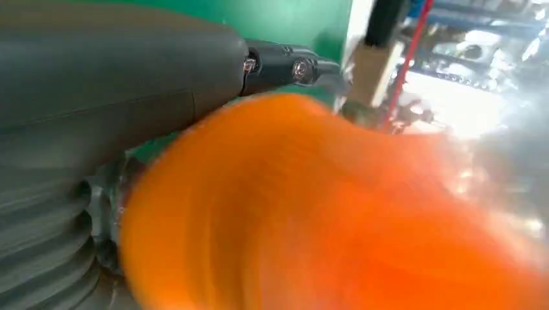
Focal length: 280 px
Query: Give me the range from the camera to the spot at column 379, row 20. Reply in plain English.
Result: About 42.4 inches.
